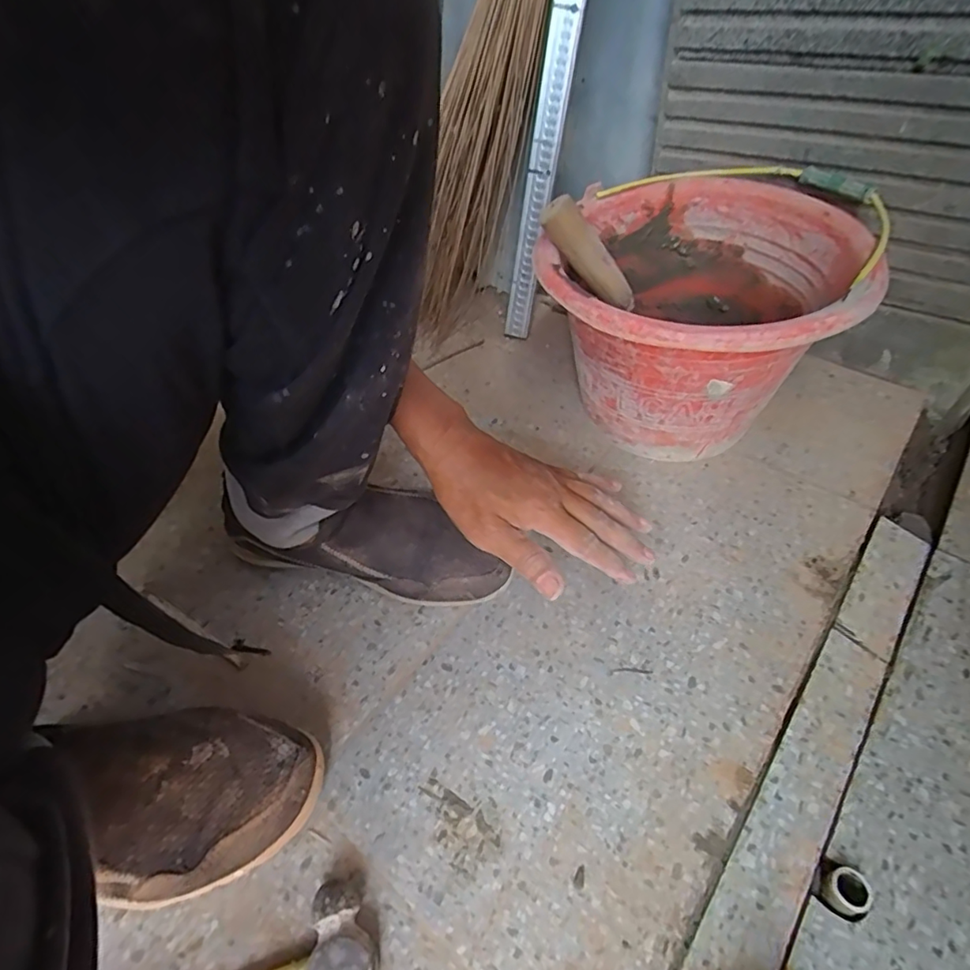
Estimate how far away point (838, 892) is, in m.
0.333
